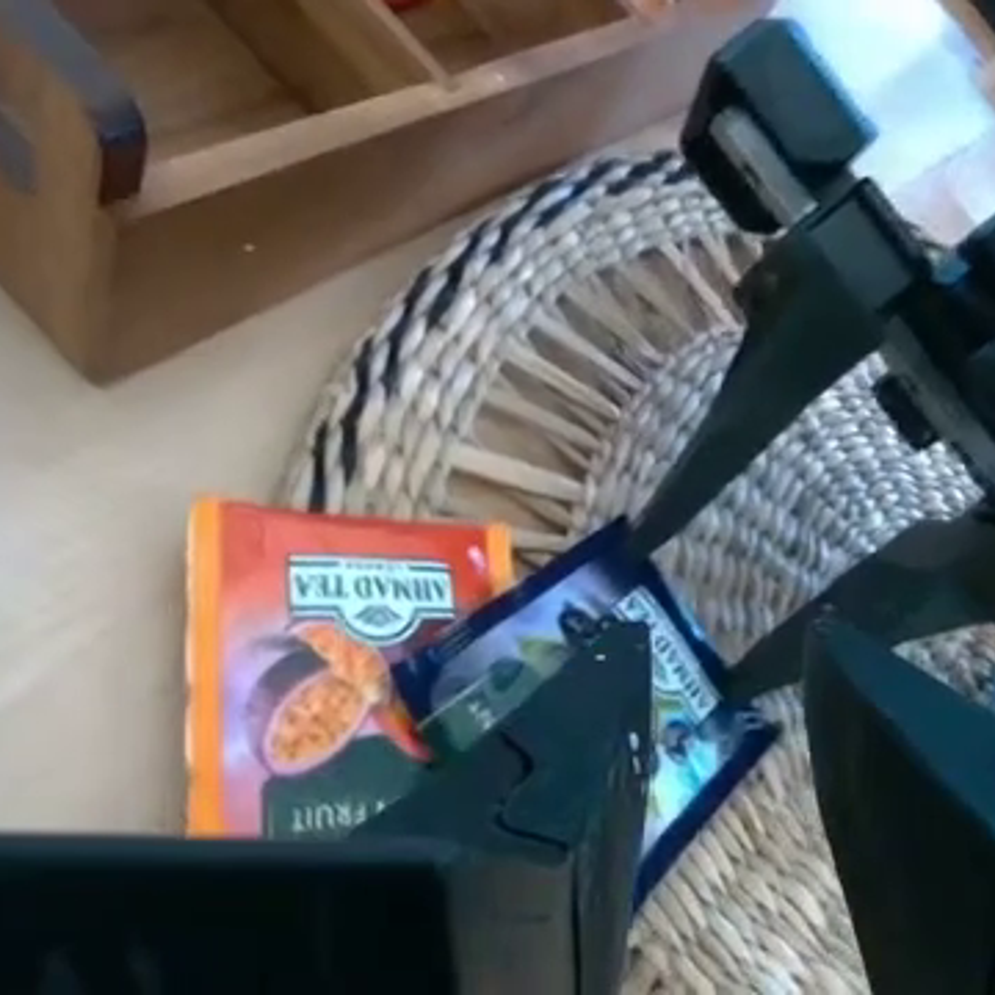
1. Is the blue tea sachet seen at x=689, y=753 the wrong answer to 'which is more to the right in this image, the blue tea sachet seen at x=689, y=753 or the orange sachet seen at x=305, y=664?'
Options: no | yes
no
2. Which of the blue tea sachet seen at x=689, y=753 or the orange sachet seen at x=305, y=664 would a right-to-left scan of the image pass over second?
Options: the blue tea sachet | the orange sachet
the orange sachet
